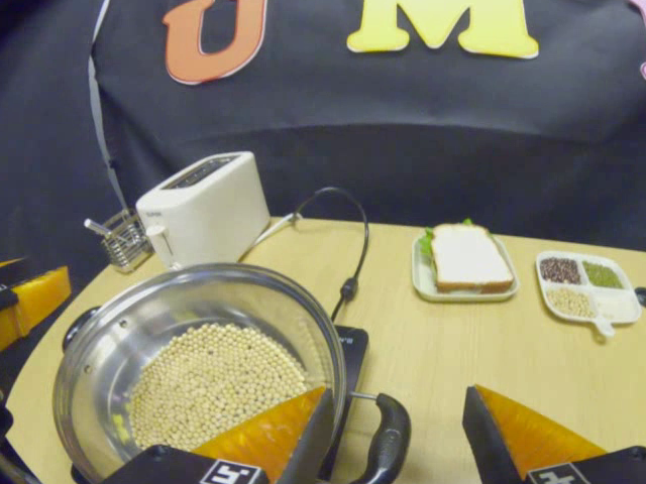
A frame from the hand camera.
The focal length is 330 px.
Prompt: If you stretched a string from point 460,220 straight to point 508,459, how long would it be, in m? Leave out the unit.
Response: 0.647

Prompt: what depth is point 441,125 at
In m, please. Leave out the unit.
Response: 0.556

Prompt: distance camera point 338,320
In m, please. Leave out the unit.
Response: 0.410

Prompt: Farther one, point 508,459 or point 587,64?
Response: point 587,64

